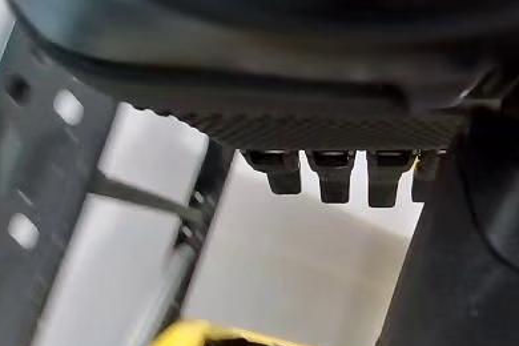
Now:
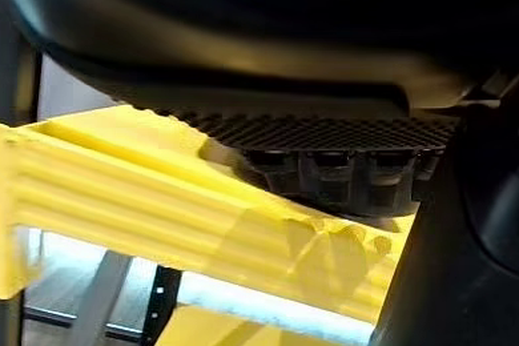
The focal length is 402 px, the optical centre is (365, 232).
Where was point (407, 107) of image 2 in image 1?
on the gripper
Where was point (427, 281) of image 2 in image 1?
on the gripper
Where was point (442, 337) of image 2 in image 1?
on the gripper
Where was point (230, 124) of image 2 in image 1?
on the gripper
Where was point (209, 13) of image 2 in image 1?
on the gripper
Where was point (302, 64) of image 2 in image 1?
on the gripper
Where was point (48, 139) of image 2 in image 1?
out of view
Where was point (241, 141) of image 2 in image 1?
on the gripper
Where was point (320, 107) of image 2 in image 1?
on the gripper
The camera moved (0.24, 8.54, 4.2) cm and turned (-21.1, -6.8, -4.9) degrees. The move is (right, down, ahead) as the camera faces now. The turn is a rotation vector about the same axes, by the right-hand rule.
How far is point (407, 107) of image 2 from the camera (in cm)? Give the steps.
In image 1: it moves with the camera, so can't triangulate
Depth ≈ 6.0 cm
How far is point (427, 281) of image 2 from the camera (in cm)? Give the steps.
In image 1: it moves with the camera, so can't triangulate
Depth ≈ 6.6 cm
